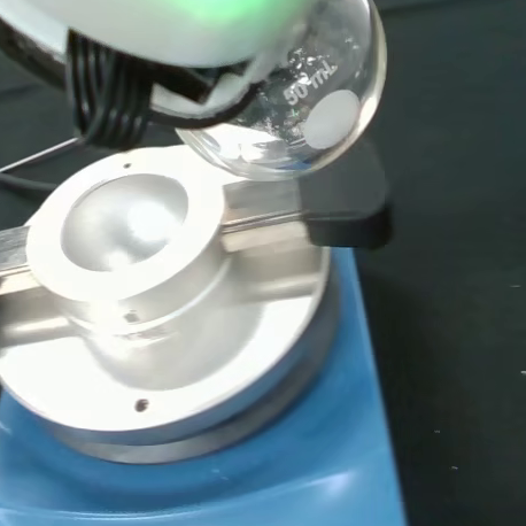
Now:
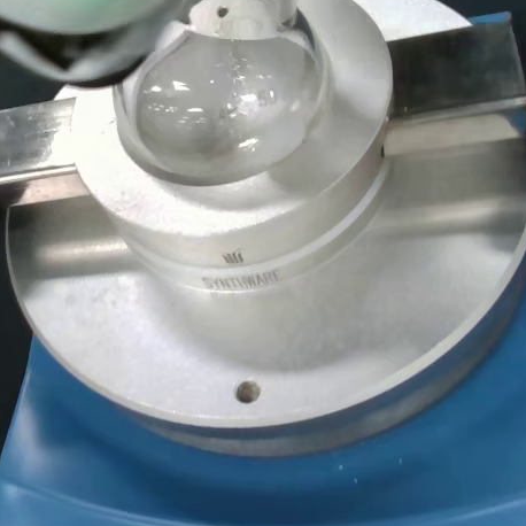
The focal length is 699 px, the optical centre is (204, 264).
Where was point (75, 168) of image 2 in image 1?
[29, 267]
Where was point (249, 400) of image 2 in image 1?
[143, 410]
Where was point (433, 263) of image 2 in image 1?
[261, 317]
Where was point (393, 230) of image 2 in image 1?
[238, 299]
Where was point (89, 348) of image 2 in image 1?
[37, 387]
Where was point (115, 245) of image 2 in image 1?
[58, 321]
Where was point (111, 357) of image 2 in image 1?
[53, 392]
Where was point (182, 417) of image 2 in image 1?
[98, 425]
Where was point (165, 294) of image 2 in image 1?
[91, 349]
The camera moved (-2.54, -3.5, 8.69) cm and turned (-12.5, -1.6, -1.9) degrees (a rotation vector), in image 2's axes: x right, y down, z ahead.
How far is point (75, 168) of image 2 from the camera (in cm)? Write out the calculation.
Match in image 1: (29, 267)
Lens distortion: small
With the camera's turn undone = (29, 267) rotated by (12.5, 1.6, 1.9) degrees = (48, 107)
Disparity in y = 107 − 168 = -61 px
Pixels from centre = 107 − 264 = -157 px
Depth = (focal length × move down − pixels from centre × move ahead) ÷ disparity = (699 × (-3.5) − (-157) × 8.69) ÷ (-61) = (-2446.5 − (-1364.33)) ÷ (-61) = -1082.17 ÷ (-61) = 17.7 cm
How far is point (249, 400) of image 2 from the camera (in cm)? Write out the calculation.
Match in image 1: (143, 410)
Lens distortion: small
With the camera's turn undone = (143, 410) rotated by (12.5, 1.6, 1.9) degrees = (162, 254)
Disparity in y = 254 − 400 = -146 px
Pixels from centre = 254 − 264 = -10 px
Depth = (focal length × move down − pixels from centre × move ahead) ÷ disparity = (699 × (-3.5) − (-10) × 8.69) ÷ (-146) = (-2446.5 − (-86.9)) ÷ (-146) = -2359.6 ÷ (-146) = 16.2 cm
